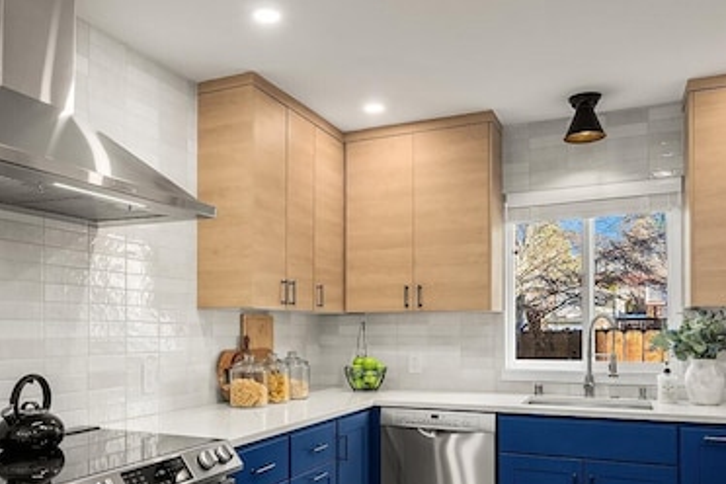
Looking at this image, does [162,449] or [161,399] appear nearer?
[162,449]

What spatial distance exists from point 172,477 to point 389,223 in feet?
8.16

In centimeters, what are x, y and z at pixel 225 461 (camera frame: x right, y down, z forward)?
(-46, 74, 224)

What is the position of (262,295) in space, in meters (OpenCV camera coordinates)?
(-0.49, 0.27, 3.32)

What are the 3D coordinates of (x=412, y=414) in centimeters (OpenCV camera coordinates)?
(26, 92, 360)

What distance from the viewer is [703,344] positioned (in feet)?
11.6

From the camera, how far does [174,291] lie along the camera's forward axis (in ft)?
10.5

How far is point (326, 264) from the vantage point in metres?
4.05

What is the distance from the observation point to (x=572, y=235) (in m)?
4.26

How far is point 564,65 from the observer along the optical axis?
133 inches

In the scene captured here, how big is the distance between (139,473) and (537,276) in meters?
2.99

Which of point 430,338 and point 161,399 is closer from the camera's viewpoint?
point 161,399

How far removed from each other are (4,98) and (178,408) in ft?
5.43

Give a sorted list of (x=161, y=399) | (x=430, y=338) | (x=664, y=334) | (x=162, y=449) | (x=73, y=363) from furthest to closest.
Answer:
(x=430, y=338) → (x=664, y=334) → (x=161, y=399) → (x=73, y=363) → (x=162, y=449)

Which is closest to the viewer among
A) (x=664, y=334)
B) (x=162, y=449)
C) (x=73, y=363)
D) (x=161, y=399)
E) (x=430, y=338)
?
(x=162, y=449)

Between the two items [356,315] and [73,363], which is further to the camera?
[356,315]

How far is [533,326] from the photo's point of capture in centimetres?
424

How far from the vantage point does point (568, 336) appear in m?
4.17

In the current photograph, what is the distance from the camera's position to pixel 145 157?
3.06m

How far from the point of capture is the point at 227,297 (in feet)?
10.8

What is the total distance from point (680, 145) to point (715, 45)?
34.0 inches

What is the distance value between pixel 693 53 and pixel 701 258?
96cm

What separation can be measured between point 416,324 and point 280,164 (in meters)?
1.46
